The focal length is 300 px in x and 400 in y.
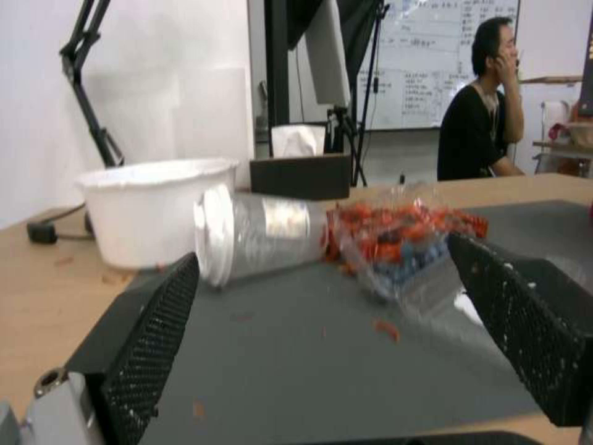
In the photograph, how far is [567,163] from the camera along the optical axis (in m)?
1.55

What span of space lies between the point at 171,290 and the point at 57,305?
32.5 centimetres

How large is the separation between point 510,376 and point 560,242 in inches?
13.44

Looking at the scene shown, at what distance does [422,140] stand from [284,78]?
7.767 feet

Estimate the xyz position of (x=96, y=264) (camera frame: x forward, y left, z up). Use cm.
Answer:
(41.6, 27.9, -4.1)

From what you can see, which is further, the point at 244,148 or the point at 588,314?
the point at 244,148

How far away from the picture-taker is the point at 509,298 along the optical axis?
0.281ft

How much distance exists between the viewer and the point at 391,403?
19.8 centimetres

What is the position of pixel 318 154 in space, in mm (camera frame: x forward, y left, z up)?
(666, -50, 118)

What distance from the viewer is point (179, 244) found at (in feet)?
1.25

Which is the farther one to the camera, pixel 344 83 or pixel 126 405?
pixel 344 83

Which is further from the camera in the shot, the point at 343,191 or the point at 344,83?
the point at 344,83

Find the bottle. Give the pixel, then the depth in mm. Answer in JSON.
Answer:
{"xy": [259, 234], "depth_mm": 322}

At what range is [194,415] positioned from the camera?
7.78 inches

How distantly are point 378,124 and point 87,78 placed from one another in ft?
7.47

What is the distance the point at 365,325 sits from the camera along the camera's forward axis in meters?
0.27

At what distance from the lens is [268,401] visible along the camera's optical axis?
0.20 metres

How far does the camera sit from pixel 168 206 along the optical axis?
0.36 m
